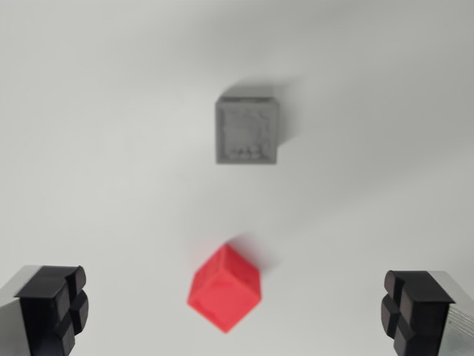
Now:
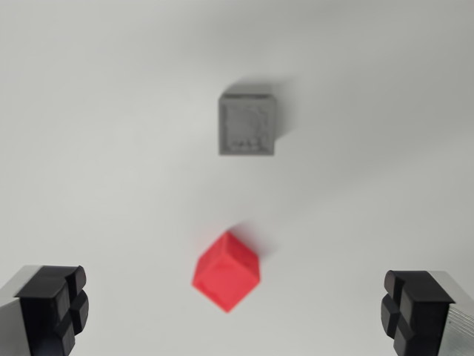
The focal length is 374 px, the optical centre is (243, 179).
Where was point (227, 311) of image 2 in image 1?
[226, 331]
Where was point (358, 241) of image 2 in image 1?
[365, 255]
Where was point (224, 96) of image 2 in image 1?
[222, 100]
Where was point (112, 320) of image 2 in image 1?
[102, 339]
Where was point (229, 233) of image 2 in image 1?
[227, 247]
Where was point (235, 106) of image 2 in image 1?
[233, 110]
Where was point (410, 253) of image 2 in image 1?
[422, 267]
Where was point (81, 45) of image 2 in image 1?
[68, 45]
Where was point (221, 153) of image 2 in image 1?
[218, 161]
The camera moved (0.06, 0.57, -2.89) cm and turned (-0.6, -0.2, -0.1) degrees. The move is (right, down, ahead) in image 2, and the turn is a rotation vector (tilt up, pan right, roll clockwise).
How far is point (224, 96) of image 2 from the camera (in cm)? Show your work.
Match in image 1: (222, 100)
Lens distortion: small
With the camera's turn undone = (222, 100) rotated by (0.6, 0.2, 0.1) degrees = (223, 96)
Shift in x = 223 − 224 = -1 px, too small to triangulate
Depth ≈ 36.4 cm
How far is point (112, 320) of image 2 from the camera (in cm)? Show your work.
Match in image 1: (102, 339)
Lens distortion: small
With the camera's turn undone = (102, 339) rotated by (0.6, 0.2, 0.1) degrees = (104, 334)
Shift in y = 334 − 320 = 14 px
Pixels from centre = 334 − 179 = 155 px
Depth = (focal length × move down − pixels from centre × move ahead) / shift = (374 × 0.57 − 155 × (-2.89)) / 14 = (213.18 − (-447.95)) / 14 = 661.13 / 14 = 47.2 cm
